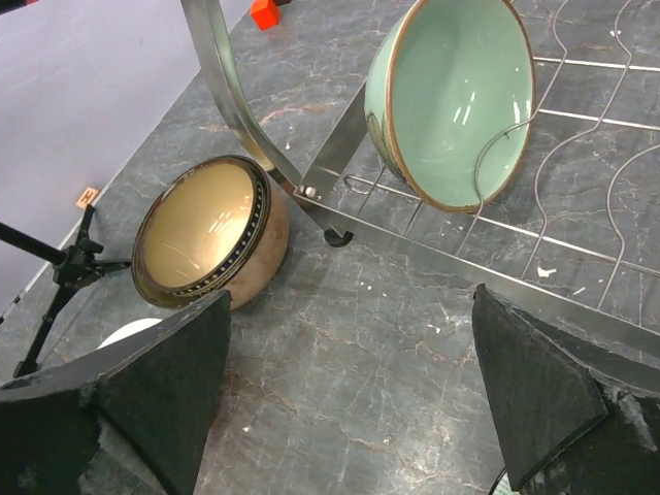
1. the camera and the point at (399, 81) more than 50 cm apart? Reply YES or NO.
NO
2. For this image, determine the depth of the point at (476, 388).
26 cm
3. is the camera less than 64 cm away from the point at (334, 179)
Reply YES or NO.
YES
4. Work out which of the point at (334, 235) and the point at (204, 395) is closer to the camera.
the point at (204, 395)
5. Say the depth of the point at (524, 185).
30 cm
